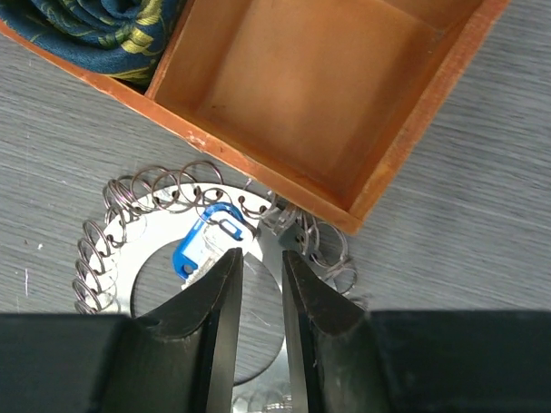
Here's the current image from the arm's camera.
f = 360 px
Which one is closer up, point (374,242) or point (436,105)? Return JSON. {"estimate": "point (436,105)"}
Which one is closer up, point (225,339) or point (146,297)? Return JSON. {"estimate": "point (225,339)"}
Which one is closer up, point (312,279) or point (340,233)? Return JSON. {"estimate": "point (312,279)"}
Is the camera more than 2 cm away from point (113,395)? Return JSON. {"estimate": true}
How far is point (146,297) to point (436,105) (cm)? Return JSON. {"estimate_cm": 16.7}
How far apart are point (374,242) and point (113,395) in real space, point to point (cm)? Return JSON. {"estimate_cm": 15.3}
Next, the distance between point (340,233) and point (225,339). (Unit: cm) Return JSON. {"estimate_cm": 9.4}
